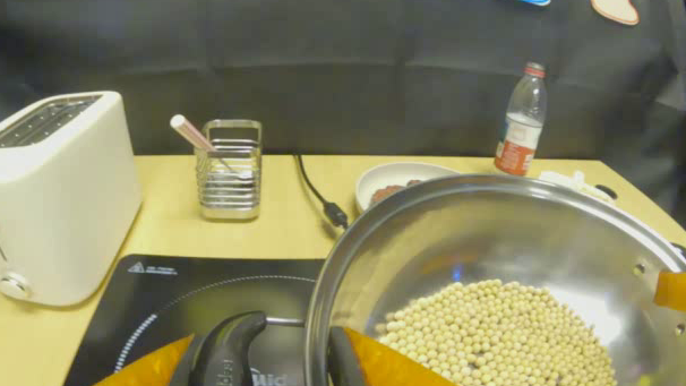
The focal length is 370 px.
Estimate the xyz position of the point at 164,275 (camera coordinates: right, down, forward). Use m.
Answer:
(-0.145, 0.080, 0.267)

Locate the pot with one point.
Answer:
[509,265]

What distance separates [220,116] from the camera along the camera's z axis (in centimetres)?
54.7

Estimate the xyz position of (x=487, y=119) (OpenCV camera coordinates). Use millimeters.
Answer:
(283, -153, 646)

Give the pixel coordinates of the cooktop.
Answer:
(170, 299)

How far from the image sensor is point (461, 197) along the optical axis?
0.242m

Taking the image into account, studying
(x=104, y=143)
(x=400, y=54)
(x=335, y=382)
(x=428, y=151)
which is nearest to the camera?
(x=335, y=382)

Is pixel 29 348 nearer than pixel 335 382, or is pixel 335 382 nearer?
pixel 335 382

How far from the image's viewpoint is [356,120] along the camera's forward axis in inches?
24.05

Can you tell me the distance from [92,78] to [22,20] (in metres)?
0.181

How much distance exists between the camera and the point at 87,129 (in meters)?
0.276

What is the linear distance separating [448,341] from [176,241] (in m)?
0.325

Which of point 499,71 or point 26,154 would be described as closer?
point 26,154

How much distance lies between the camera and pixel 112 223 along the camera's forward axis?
0.341m

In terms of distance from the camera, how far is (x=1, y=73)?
1.200 ft

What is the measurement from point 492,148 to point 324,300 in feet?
2.095

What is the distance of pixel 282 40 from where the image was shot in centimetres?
50.5

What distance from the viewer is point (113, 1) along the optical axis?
0.385 metres

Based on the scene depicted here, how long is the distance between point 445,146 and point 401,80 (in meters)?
0.170
